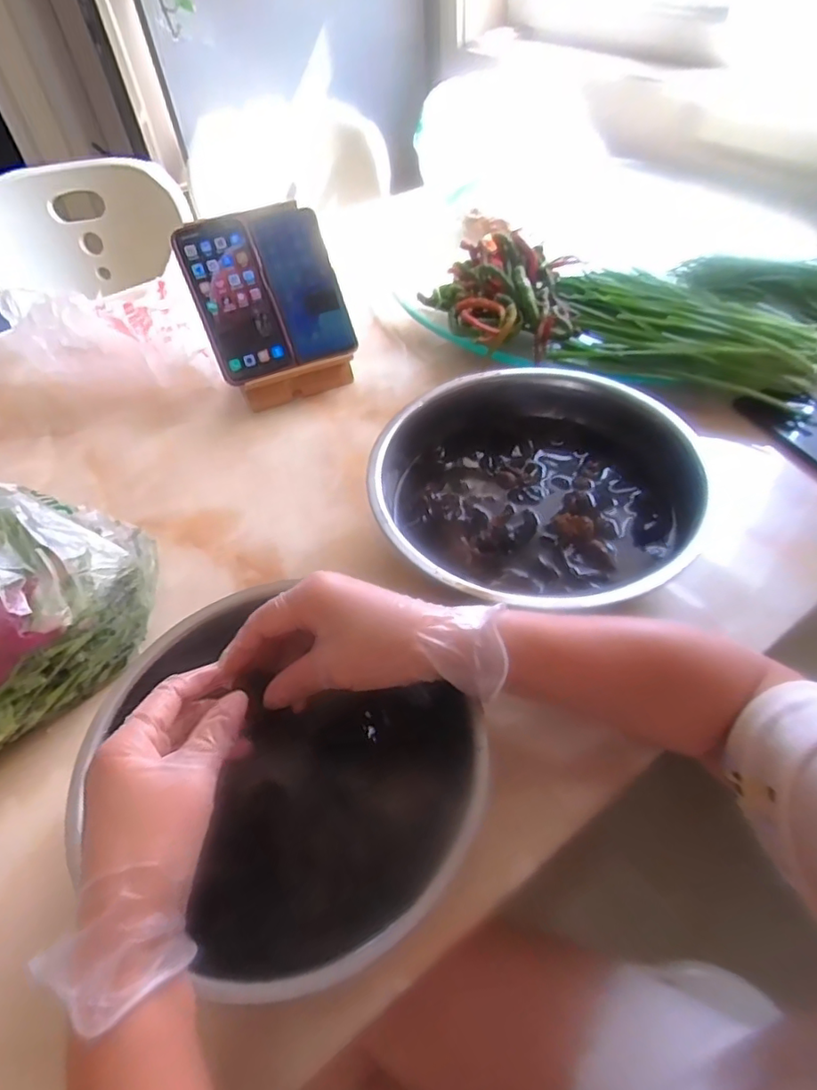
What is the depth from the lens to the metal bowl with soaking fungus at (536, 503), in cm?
48.0
